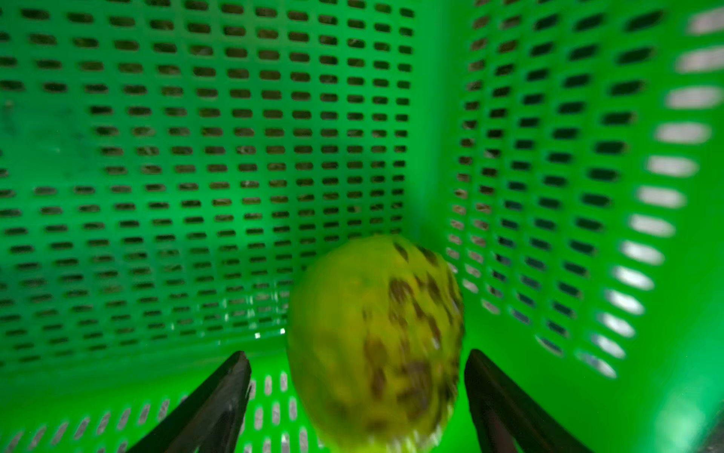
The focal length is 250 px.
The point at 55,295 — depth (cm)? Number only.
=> 10.3
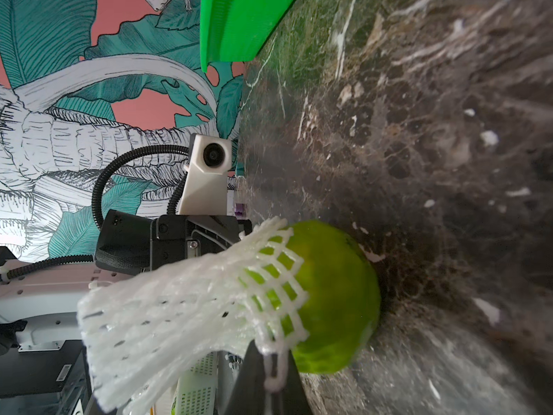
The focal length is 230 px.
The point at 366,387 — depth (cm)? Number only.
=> 13.1
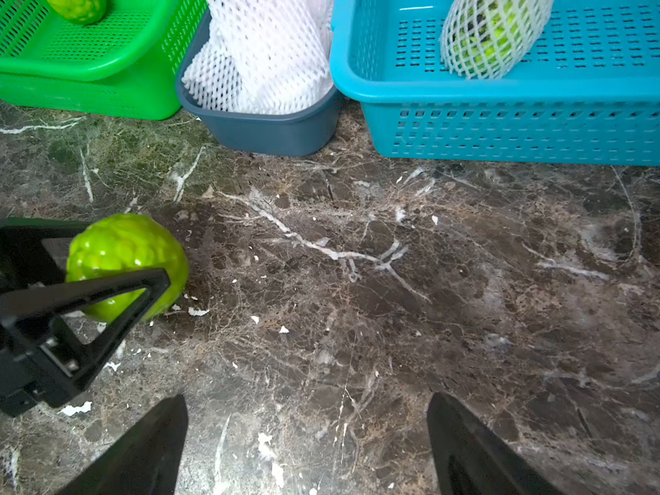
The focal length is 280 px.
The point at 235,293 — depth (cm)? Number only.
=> 25.3
